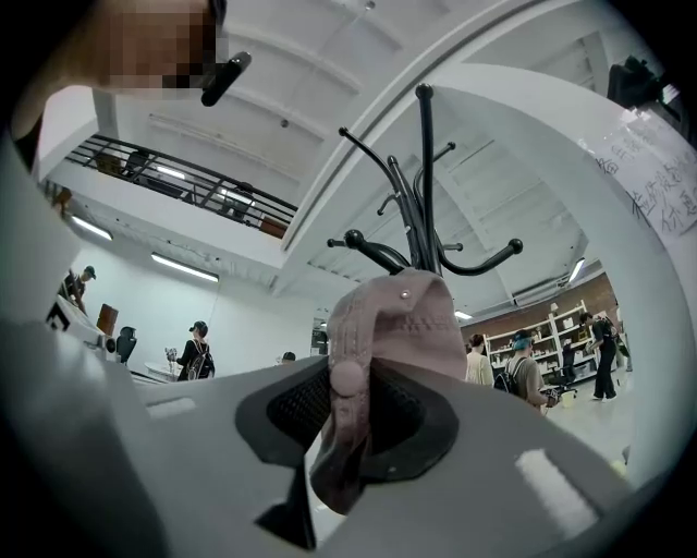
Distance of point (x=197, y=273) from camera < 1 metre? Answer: No
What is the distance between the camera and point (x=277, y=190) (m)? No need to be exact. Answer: 4.3
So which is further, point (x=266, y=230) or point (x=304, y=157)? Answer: point (x=304, y=157)
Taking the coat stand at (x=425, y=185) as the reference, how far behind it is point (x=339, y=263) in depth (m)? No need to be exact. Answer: 2.3
